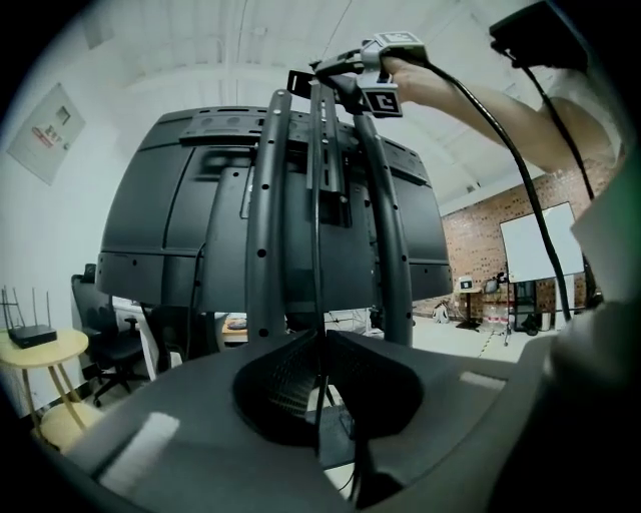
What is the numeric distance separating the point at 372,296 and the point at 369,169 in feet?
0.863

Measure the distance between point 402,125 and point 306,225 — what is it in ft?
6.792

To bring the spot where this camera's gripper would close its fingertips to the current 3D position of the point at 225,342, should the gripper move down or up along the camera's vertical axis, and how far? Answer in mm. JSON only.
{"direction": "down", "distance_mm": 478}

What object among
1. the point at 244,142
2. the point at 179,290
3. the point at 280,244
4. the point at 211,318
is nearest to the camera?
the point at 280,244

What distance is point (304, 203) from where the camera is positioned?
0.305 metres

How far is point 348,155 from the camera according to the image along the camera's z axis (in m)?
0.306

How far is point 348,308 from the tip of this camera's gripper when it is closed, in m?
0.193

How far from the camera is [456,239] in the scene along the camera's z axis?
2.576m

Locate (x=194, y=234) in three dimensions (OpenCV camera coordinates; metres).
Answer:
(-0.256, -0.046, 0.261)

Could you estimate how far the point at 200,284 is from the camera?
24.0 cm

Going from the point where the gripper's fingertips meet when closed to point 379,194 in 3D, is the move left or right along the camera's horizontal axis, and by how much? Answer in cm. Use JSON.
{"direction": "right", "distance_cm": 10.1}

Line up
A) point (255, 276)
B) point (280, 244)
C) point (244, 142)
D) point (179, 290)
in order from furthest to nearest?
point (244, 142) > point (179, 290) > point (280, 244) > point (255, 276)

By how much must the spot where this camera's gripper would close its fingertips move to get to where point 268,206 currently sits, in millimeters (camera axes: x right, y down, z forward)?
(-71, -117, 71)

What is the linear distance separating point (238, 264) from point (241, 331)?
0.804 metres

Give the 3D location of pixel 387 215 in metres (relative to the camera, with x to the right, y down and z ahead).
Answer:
(0.116, -0.070, 0.239)

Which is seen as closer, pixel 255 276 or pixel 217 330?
pixel 255 276

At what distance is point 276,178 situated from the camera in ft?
0.638

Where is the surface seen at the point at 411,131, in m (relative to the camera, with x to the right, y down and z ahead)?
(1.142, -1.548, 1.367)

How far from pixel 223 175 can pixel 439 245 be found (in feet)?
2.220

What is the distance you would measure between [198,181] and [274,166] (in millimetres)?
243

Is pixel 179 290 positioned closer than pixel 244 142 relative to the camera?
Yes

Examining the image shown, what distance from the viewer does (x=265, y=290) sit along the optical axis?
6.41 inches

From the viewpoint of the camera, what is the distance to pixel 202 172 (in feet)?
0.944

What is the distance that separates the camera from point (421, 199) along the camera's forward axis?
47.7 cm

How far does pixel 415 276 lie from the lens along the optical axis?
360 millimetres

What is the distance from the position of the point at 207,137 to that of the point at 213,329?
0.826 metres
